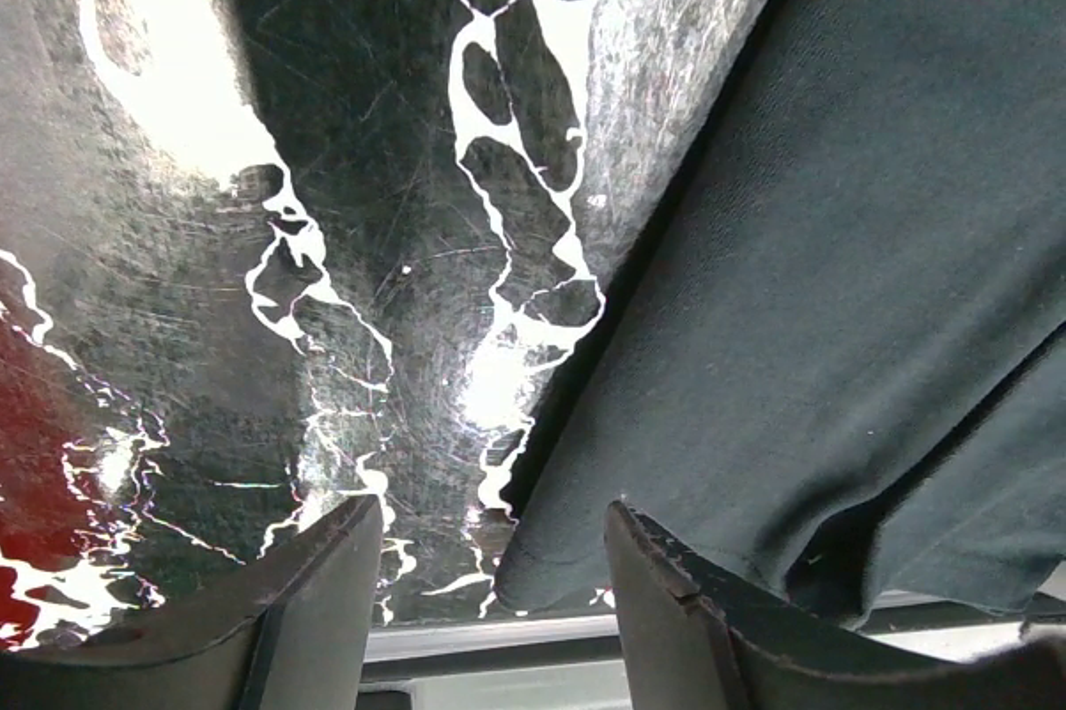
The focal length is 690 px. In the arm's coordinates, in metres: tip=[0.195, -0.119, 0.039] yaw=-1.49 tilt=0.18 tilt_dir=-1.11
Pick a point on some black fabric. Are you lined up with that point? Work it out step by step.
Black fabric: pixel (824, 393)
Where the gripper would land: (474, 410)
Error right in the picture ≈ 0.094 m
Error up in the picture ≈ -0.006 m, ignoring height (the point only appears above the landing spot because of the viewpoint)
Picture right, in the arm's axes = (cos(yaw), sin(yaw)) = (cos(-1.49), sin(-1.49)) = (0.081, -0.997)
Picture up, in the arm's axes = (-sin(yaw), cos(yaw)) = (0.997, 0.081)
Move = error right × picture right + error up × picture up = 0.094 × (0.081, -0.997) + (-0.006) × (0.997, 0.081) = (0.002, -0.094) m
Goal = tip + move = (0.195, -0.119) + (0.002, -0.094) = (0.197, -0.213) m
Length of the move = √(0.002² + (-0.094)²) = 0.094 m
Lined up (within 0.02 m)? 0.094 ≥ 0.02, so no
